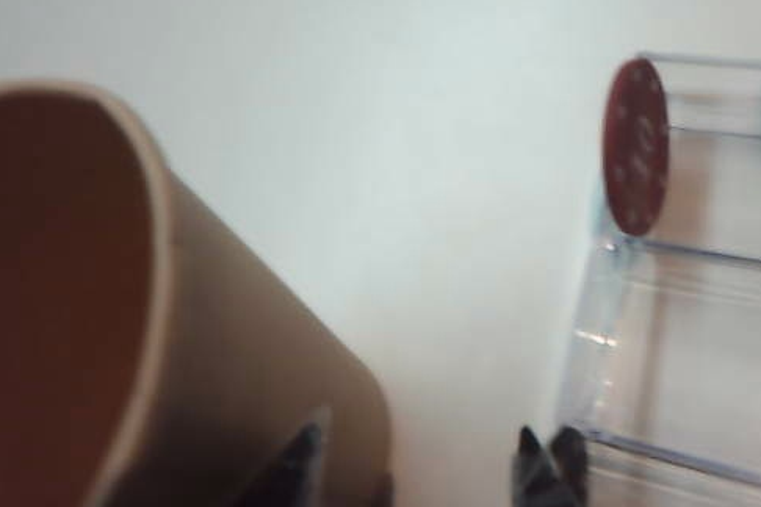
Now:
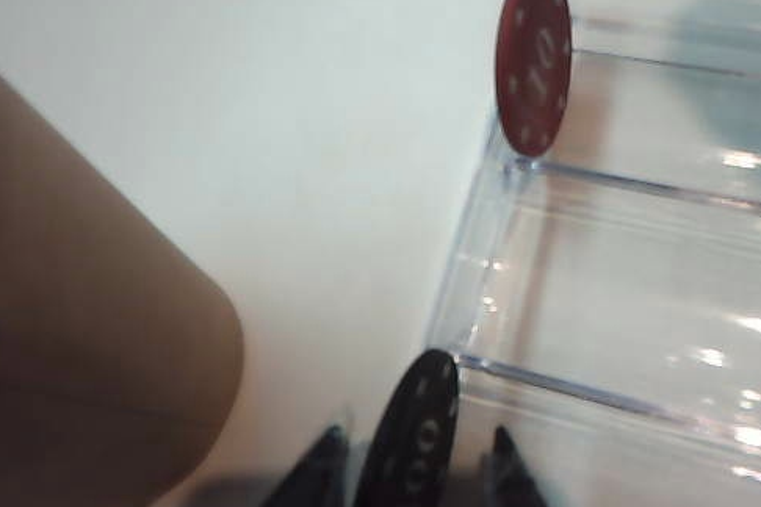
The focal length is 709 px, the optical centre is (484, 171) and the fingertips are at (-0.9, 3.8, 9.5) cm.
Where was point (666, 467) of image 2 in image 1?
out of view
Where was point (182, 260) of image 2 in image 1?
[337, 342]
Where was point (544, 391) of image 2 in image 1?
[668, 465]
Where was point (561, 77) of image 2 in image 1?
[661, 157]
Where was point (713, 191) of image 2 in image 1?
out of view
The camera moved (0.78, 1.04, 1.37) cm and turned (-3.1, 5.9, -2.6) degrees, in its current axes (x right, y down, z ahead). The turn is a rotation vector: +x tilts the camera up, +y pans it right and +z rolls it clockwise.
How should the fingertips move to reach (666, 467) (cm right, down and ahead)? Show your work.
Match in image 1: out of view, so can't triangulate
Estimated depth ≈ 12.7 cm
Right of the camera = (x − centre x) × depth ÷ focal length = (666 − 484) × 12.7 ÷ 709 = 3.3 cm
Down from the camera = (y − centre y) × depth ÷ focal length = (467 − 171) × 12.7 ÷ 709 = 5.3 cm
Offset = (right, down, depth) − fingertips = (3.3, 5.3, 12.7) − (-0.9, 3.8, 9.5) = (4.2, 1.5, 3.2) cm
Between the fingers? no
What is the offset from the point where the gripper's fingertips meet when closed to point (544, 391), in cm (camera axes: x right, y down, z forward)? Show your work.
Match in image 1: (668, 465)
Lens distortion: small
Without the rotation = (668, 465) rotated by (3.1, -5.9, 2.6) degrees = (577, 422)
Shift in x = 577 − 544 = 33 px
Pixels from centre = 577 − 484 = 93 px
Depth = (focal length × move right − pixels from centre × move ahead) ÷ shift = (709 × 0.78 − 93 × 1.37) ÷ 33 = (553.02 − 127.41) ÷ 33 = 425.61 ÷ 33 = 12.9 cm
Right of the camera = (x − centre x) × depth ÷ focal length = (544 − 484) × 12.9 ÷ 709 = 1.1 cm
Down from the camera = (y − centre y) × depth ÷ focal length = (391 − 171) × 12.9 ÷ 709 = 4.0 cm
Offset = (right, down, depth) − fingertips = (1.1, 4.0, 12.9) − (-0.9, 3.8, 9.5) = (2.0, 0.2, 3.4) cm
Between the fingers? no
